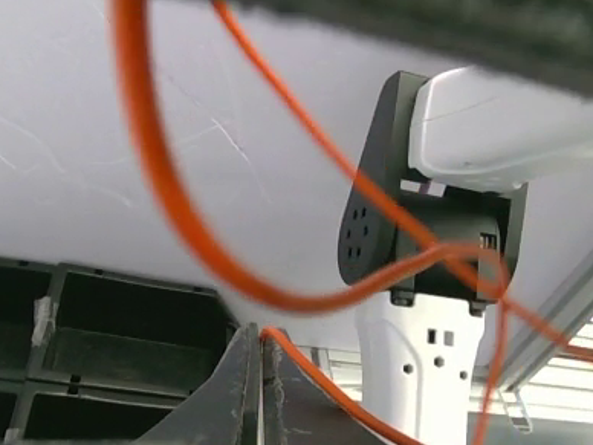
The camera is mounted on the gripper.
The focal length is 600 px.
Prompt: Looking at this photo, is the black tray at (2, 308) or pixel (376, 80) farther from where the picture was taken?
Response: Looks like the black tray at (2, 308).

Prompt: camera distance: pixel (71, 380) less than pixel (101, 243)?
Response: Yep

Prompt: What's the range from the camera to pixel (123, 222)? Round it.
Response: I'd estimate 0.49 meters.

Prompt: What is the distance between the camera and pixel (0, 328)? Round it.
Response: The camera is 0.52 meters from pixel (0, 328).

